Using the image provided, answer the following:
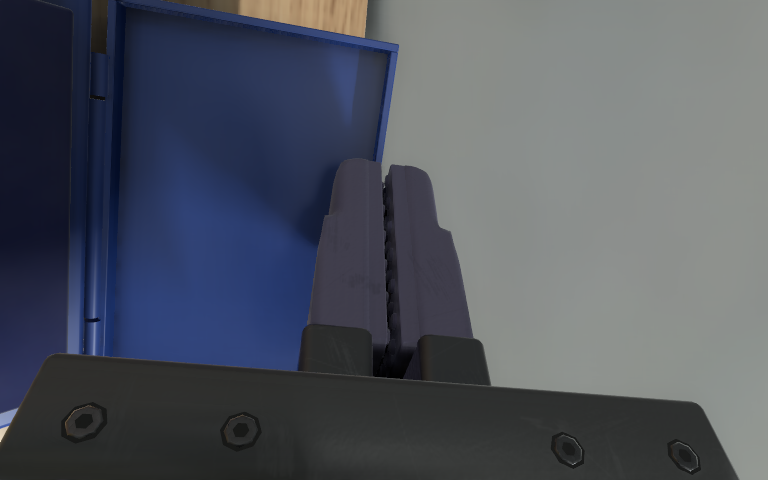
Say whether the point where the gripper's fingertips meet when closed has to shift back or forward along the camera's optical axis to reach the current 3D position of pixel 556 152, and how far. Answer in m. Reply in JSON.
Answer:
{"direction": "forward", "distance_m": 0.062}

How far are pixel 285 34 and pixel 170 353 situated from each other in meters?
0.10

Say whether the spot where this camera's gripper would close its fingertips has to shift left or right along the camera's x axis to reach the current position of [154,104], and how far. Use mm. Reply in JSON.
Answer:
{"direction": "left", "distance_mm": 58}

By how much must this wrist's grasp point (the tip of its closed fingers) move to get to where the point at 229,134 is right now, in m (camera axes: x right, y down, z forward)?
(-0.039, -0.023, 0.002)

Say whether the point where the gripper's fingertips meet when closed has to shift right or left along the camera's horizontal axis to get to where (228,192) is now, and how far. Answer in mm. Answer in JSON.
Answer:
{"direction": "left", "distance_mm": 41}

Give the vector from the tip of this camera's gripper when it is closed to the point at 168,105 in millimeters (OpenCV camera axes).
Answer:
(-55, -30, -1)

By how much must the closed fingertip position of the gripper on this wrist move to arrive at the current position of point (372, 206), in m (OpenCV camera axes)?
(0.001, -0.001, -0.026)

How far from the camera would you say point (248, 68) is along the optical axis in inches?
5.12

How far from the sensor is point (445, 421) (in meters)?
0.07

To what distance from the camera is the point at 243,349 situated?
14.8cm

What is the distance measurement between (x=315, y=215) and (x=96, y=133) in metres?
0.06

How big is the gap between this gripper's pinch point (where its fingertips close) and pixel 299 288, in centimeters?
3.4

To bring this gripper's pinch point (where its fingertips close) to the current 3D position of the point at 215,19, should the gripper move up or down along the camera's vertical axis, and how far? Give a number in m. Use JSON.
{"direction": "up", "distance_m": 0.050}

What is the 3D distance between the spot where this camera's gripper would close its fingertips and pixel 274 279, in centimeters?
3.7

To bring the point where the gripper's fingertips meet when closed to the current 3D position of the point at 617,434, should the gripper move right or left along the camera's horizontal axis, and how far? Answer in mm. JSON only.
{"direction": "right", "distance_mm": 36}

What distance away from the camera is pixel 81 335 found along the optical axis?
13.2cm

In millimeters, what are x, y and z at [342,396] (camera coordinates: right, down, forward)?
(-6, 21, 65)

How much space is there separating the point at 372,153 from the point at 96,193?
2.89 inches

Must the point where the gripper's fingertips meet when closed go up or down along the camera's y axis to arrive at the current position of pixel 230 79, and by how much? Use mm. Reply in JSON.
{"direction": "up", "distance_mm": 37}

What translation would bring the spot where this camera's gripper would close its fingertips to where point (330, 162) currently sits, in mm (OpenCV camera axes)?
(-12, -16, 7)
